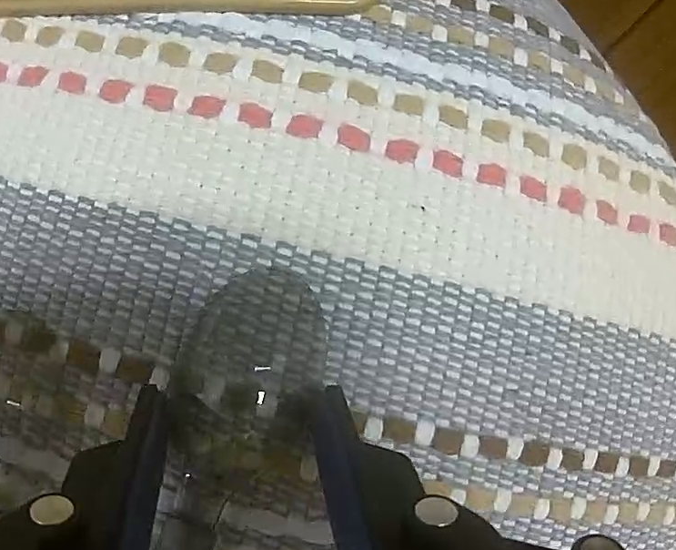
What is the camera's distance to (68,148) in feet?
0.43

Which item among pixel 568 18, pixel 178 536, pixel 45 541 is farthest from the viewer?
pixel 568 18

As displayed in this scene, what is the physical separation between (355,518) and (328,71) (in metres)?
0.11

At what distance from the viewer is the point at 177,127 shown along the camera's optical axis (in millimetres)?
136

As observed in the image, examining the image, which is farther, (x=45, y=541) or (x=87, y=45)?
(x=87, y=45)

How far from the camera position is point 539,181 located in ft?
0.49

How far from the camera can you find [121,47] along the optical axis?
0.14m

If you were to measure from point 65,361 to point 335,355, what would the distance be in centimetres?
6.5

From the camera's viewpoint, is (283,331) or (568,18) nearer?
(283,331)

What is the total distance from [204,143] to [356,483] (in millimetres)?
91

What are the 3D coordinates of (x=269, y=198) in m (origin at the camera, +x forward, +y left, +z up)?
(0.137, 0.017, 0.019)

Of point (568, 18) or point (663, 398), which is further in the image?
point (568, 18)

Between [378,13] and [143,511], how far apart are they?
0.14 meters

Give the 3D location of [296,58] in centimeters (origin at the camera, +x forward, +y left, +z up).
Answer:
(14.5, 1.0, 5.9)

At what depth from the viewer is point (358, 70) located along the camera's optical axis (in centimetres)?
14.8

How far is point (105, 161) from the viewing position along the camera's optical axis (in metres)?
0.13

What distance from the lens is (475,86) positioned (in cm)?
15.2

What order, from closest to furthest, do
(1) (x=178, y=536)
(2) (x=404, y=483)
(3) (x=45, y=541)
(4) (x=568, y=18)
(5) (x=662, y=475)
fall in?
(3) (x=45, y=541)
(2) (x=404, y=483)
(1) (x=178, y=536)
(5) (x=662, y=475)
(4) (x=568, y=18)

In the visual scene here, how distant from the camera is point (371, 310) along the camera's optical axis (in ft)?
0.45

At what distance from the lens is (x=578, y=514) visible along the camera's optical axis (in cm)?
13.7

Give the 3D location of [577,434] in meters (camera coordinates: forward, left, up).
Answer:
(0.141, -0.067, -0.043)

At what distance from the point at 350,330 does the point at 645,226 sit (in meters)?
0.10
